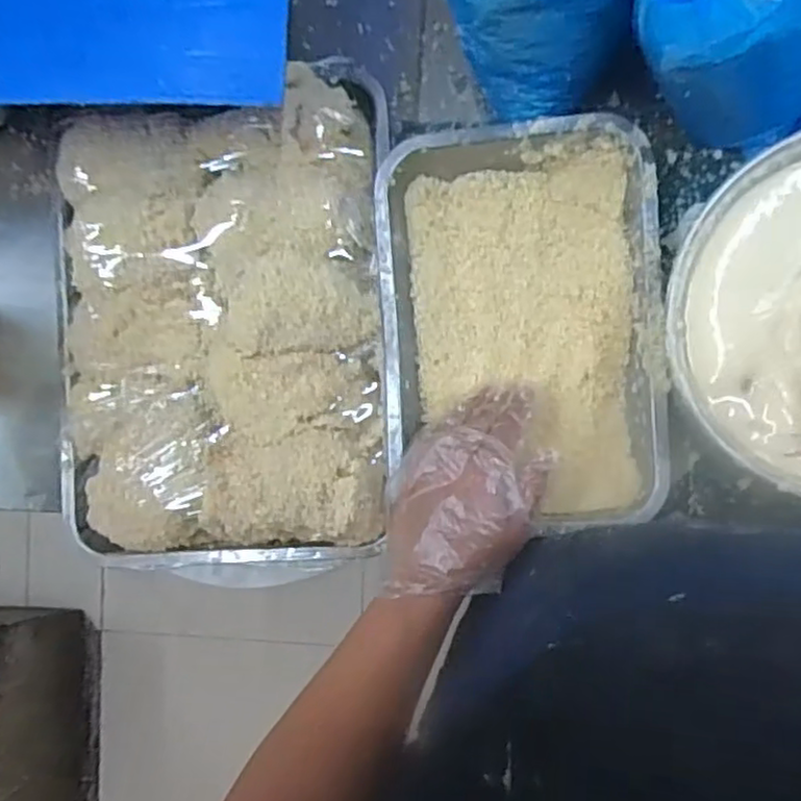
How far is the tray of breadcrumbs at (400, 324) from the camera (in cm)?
55.4
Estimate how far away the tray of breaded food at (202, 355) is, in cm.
55.6
